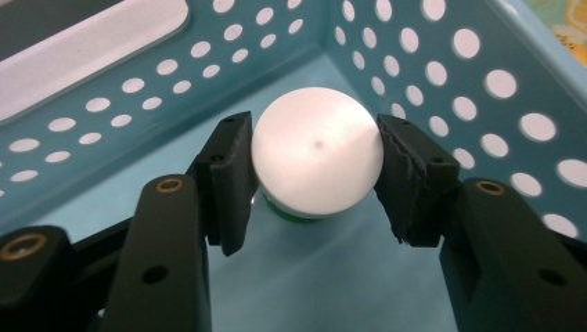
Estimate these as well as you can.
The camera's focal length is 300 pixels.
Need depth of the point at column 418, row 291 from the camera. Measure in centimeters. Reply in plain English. The point at column 418, row 291 appears at a camera distance of 13.4 cm.
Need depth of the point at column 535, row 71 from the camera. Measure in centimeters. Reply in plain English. The point at column 535, row 71 appears at a camera distance of 7.4 cm.
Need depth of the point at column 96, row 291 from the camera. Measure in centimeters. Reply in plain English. The point at column 96, row 291 appears at a camera distance of 6.6 cm.
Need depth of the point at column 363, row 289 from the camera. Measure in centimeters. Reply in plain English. The point at column 363, row 289 appears at a camera distance of 13.3 cm.
